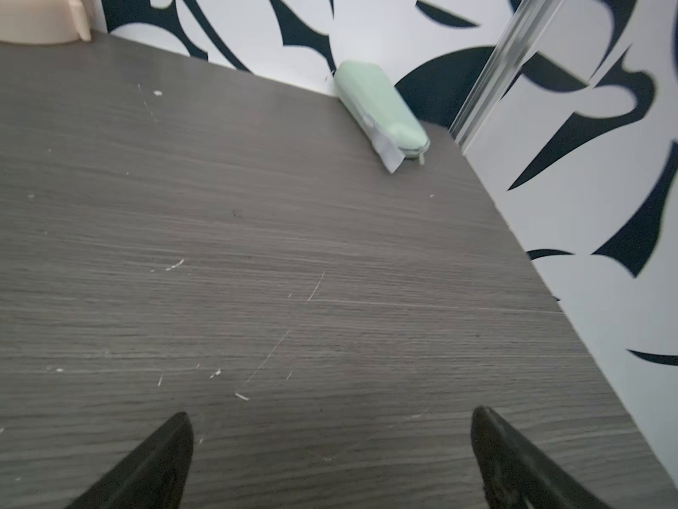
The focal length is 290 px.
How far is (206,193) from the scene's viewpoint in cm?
22.8

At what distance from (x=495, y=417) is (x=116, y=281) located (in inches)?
7.74

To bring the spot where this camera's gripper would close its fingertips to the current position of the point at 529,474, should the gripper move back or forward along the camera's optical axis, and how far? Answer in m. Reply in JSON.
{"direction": "back", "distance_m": 0.029}

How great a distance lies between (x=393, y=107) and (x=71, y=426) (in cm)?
37.6

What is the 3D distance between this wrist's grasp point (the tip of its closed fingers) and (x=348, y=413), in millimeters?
72

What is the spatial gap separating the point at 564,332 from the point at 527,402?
3.83 inches

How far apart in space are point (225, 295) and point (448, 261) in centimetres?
19.5

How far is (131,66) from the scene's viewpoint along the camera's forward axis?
318 mm

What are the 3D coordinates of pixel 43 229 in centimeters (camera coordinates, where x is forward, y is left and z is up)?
(17.4, 17.8, 1.4)

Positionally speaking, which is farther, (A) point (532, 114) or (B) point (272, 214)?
(A) point (532, 114)

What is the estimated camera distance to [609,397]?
226 mm

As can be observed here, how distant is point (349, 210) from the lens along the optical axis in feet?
0.872

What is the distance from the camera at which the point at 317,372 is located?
16.8cm

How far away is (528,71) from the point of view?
38.0cm

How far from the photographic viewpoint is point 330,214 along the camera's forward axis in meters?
0.254

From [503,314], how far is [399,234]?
0.367ft

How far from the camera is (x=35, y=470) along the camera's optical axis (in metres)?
0.116

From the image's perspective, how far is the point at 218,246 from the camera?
201 millimetres

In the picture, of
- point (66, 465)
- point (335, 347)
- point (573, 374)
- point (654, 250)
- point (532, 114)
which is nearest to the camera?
point (66, 465)

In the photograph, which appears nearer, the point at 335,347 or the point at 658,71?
the point at 335,347

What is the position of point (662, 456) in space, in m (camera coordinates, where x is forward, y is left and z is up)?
(0.238, -0.276, -0.161)

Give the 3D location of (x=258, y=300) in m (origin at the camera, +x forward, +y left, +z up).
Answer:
(0.185, 0.052, -0.028)

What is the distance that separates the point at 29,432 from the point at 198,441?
6.7cm

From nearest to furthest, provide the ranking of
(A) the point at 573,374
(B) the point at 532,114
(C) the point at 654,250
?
(A) the point at 573,374 → (C) the point at 654,250 → (B) the point at 532,114

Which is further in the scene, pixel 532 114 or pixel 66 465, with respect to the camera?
pixel 532 114

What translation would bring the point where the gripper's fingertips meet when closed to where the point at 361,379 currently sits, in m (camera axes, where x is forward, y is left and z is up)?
(0.078, -0.013, -0.021)

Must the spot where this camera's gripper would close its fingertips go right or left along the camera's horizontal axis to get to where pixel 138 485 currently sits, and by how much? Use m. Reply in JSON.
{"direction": "left", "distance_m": 0.048}
